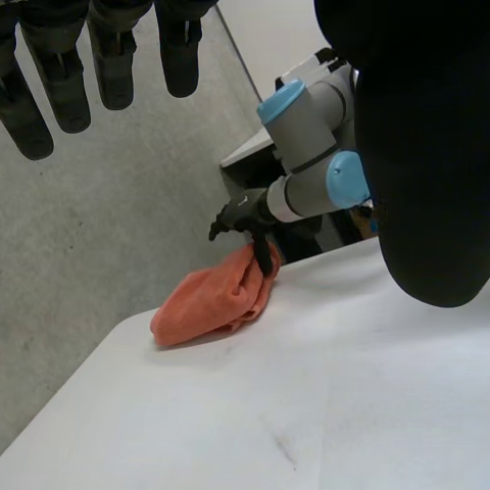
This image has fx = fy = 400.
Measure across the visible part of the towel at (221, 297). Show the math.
Physical span ≈ 23.3 cm
Endpoints: (152, 331), (278, 270)
Span in the image = √((278 - 152)² + (331 - 270)²) = 140 px
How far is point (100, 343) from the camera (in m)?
0.89
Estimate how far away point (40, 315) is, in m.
0.79
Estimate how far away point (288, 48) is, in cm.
229.5
